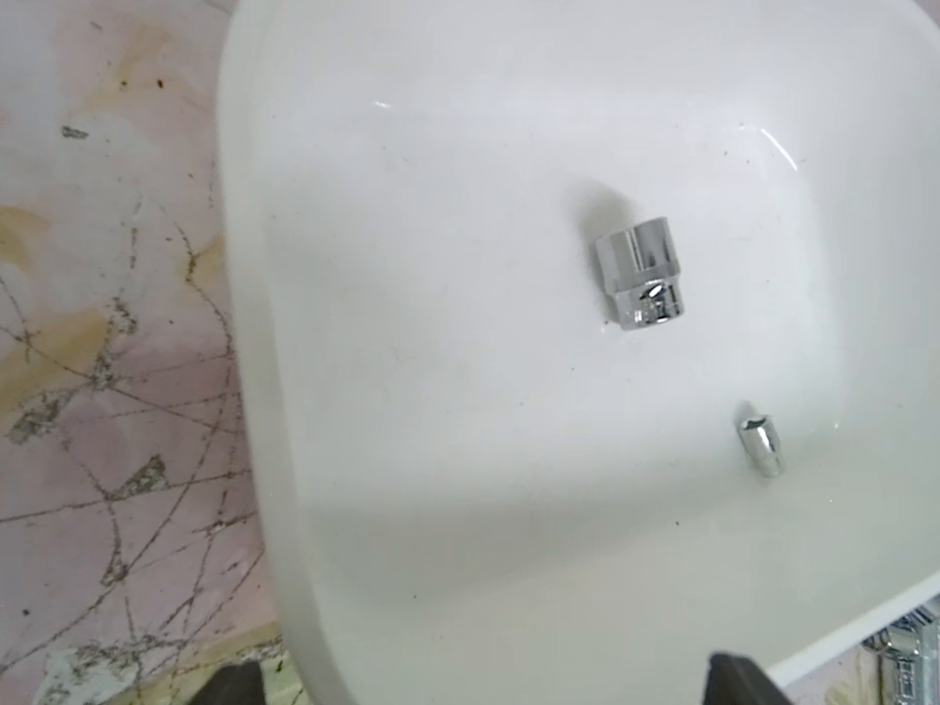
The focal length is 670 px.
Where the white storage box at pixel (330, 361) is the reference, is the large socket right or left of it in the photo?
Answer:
right
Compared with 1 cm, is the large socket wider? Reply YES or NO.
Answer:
YES
